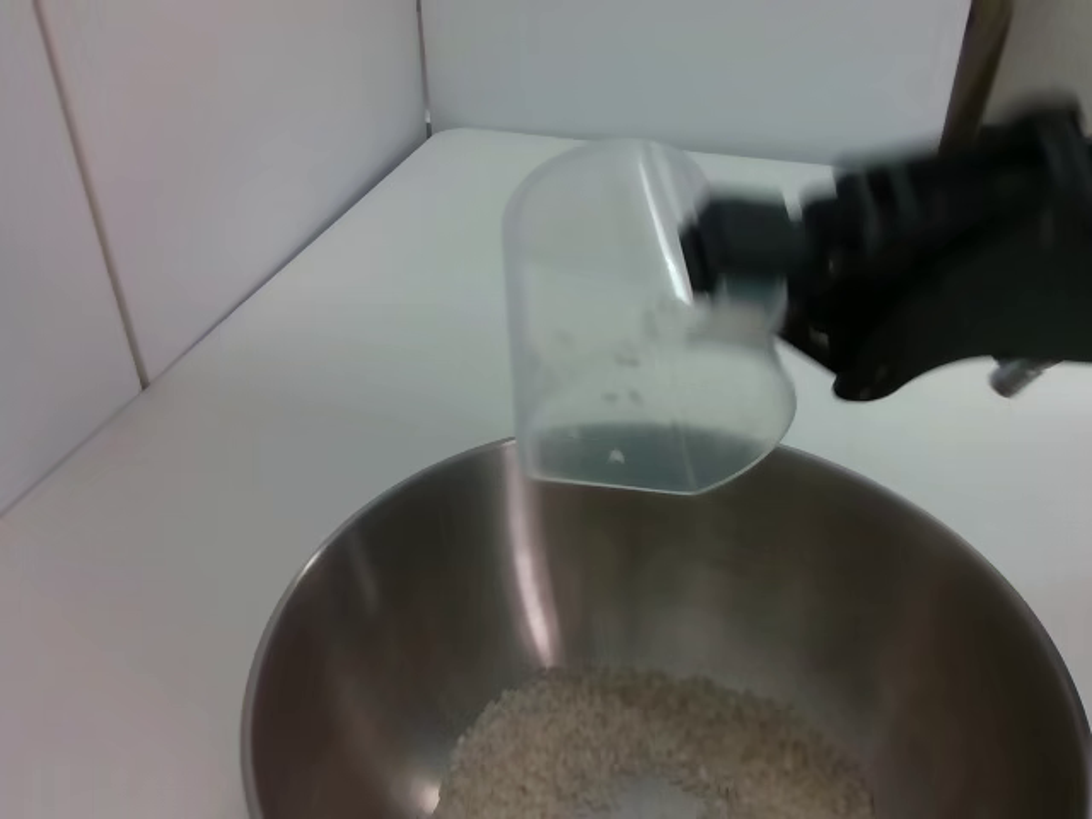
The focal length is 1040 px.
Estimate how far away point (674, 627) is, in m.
0.39
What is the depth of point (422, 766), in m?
0.35
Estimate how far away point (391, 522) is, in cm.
34.2
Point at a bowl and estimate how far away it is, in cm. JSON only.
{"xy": [797, 587], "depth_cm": 36.5}
